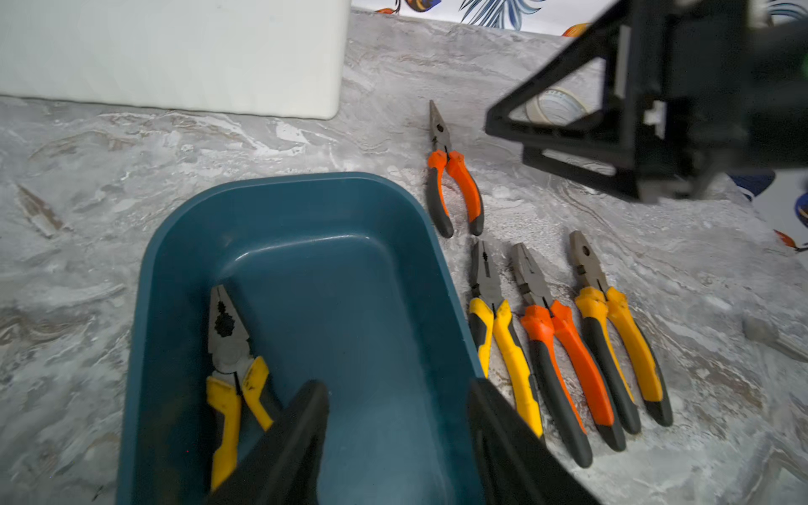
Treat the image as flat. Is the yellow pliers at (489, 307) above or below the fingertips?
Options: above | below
above
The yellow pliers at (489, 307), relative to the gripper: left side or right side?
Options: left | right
right
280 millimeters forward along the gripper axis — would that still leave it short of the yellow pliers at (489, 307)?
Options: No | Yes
No
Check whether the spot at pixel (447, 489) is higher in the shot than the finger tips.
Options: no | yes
no
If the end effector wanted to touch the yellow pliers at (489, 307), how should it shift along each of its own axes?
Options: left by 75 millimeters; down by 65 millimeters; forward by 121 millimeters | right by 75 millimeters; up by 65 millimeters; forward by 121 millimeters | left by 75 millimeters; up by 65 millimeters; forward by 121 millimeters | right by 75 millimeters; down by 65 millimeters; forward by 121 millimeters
right by 75 millimeters; down by 65 millimeters; forward by 121 millimeters
